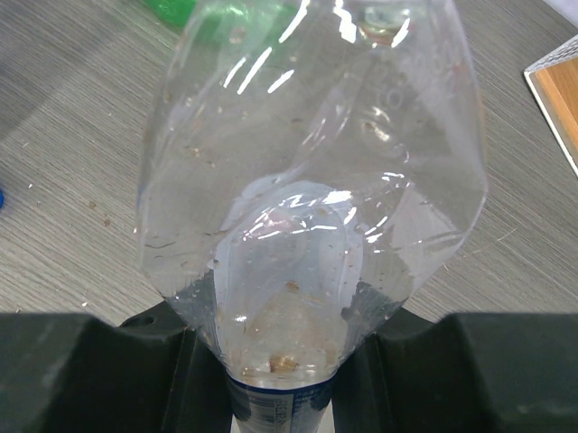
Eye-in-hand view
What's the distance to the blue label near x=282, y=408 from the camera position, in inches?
2.9
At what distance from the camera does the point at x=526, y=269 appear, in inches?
13.5
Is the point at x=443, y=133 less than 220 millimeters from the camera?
No.
